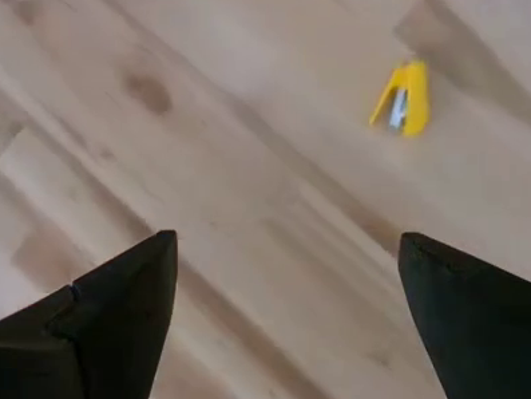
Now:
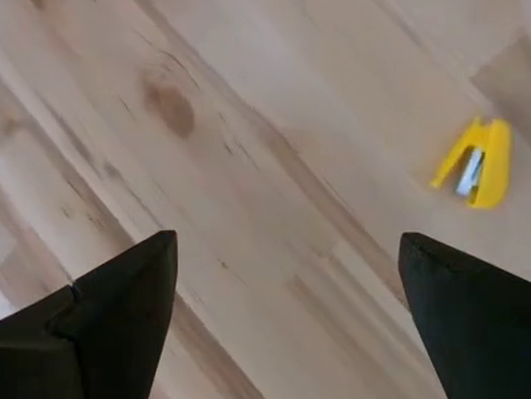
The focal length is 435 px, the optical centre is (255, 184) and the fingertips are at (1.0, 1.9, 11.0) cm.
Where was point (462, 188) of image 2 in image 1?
[394, 121]
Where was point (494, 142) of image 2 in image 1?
[413, 79]
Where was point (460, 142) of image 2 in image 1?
[389, 85]
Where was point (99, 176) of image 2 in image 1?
[95, 160]
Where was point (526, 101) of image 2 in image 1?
[439, 44]
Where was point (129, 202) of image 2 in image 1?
[123, 180]
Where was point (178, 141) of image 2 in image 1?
[158, 119]
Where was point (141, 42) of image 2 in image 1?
[116, 40]
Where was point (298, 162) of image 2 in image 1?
[260, 122]
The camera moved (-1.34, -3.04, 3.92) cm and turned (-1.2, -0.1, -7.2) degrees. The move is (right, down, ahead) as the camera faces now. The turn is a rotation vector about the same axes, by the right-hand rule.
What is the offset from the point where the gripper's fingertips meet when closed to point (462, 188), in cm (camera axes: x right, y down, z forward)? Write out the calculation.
Match in image 1: (394, 121)
Lens distortion: small
Without the rotation = (394, 121) rotated by (1.2, 0.1, 7.2) degrees = (403, 130)
Parallax in x = 403 - 462 = -59 px
Pixels from centre = 403 - 255 = 148 px
Depth = (focal length * move right - pixels from centre * move ahead) / parallax = (435 * (-1.34) - 148 * 3.92) / (-59) = (-582.9 - 580.16) / (-59) = -1163.06 / (-59) = 19.7 cm
Right of the camera = (x - centre x) * depth / focal length = (462 - 255) * 19.7 / 435 = 9.4 cm
Down from the camera = (y - centre y) * depth / focal length = (188 - 184) * 19.7 / 435 = 0.2 cm
From the fingertips = (right, down, depth) - fingertips = (9.4, 0.2, 19.7) - (1.0, 1.9, 11.0) = (8.4, -1.7, 8.7) cm
Is that point where the fingertips would close? no
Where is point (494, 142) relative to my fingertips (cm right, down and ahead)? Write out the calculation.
Match in image 1: (413, 79)
Lens distortion: small
Without the rotation = (413, 79) rotated by (1.2, 0.1, 7.2) degrees = (427, 90)
Parallax in x = 427 - 494 = -67 px
Pixels from centre = 427 - 255 = 172 px
Depth = (focal length * move right - pixels from centre * move ahead) / parallax = (435 * (-1.34) - 172 * 3.92) / (-67) = (-582.9 - 674.24) / (-67) = -1257.14 / (-67) = 18.8 cm
Right of the camera = (x - centre x) * depth / focal length = (494 - 255) * 18.8 / 435 = 10.3 cm
Down from the camera = (y - centre y) * depth / focal length = (142 - 184) * 18.8 / 435 = -1.8 cm
From the fingertips = (right, down, depth) - fingertips = (10.3, -1.8, 18.8) - (1.0, 1.9, 11.0) = (9.3, -3.7, 7.8) cm
Is that point where the fingertips would close? no
